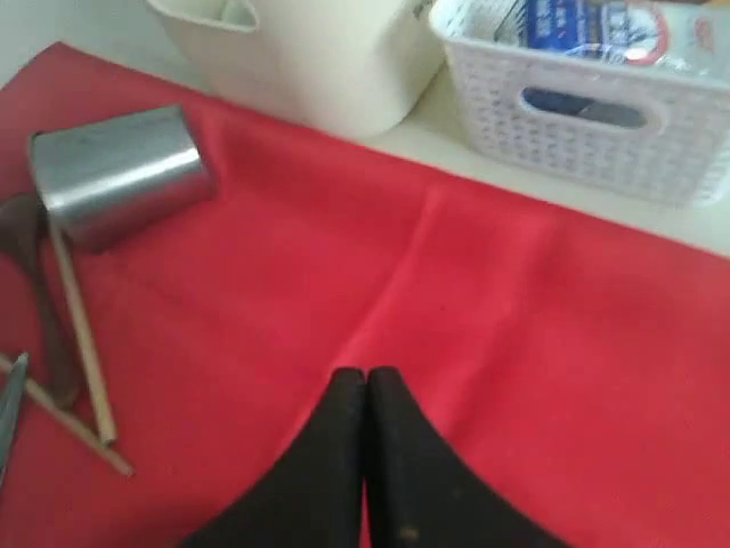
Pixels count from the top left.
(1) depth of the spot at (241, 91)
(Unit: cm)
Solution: 34.8
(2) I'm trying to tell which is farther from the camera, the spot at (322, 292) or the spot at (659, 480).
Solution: spot at (322, 292)
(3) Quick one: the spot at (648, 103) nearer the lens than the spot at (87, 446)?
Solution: yes
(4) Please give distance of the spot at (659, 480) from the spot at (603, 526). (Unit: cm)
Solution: 2.7
